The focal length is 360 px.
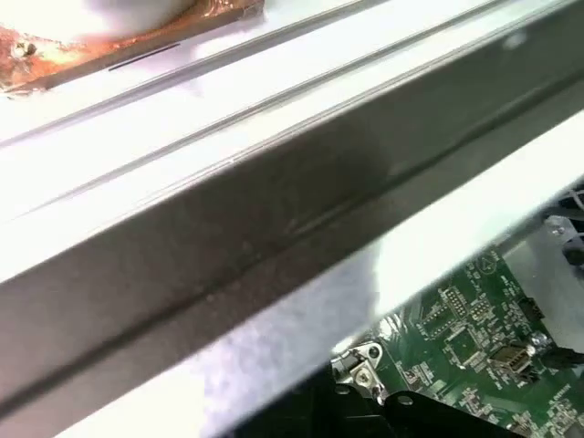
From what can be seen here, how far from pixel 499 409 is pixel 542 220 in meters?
0.123

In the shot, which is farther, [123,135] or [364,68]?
[364,68]

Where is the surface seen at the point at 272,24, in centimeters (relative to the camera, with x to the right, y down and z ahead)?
(-1.1, -12.8, 23.2)

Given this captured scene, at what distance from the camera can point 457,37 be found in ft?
0.847

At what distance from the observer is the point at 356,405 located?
10.1 centimetres

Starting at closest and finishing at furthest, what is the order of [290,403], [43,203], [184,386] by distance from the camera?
1. [184,386]
2. [290,403]
3. [43,203]

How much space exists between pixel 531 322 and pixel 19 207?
28.3 centimetres

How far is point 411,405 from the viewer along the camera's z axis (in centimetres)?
10.3

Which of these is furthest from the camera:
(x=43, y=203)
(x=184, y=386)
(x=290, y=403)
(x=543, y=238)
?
(x=543, y=238)

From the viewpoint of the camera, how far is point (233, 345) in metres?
0.029

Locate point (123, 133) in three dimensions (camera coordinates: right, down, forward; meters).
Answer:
(-0.093, -0.050, 0.201)

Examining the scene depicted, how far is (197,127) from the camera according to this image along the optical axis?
0.209m

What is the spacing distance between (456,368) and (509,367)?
0.025 meters

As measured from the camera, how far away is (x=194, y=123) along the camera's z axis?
210 mm

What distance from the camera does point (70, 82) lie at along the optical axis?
0.654ft

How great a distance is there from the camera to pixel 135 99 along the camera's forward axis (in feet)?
0.677

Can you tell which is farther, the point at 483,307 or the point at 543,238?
the point at 543,238

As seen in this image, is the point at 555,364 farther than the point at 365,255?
Yes

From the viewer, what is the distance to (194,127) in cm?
20.9

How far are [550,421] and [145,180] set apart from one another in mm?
256

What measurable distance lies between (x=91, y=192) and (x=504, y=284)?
234 mm

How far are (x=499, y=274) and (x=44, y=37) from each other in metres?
0.284

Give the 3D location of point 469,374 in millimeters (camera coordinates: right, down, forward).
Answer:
(95, 80, 190)
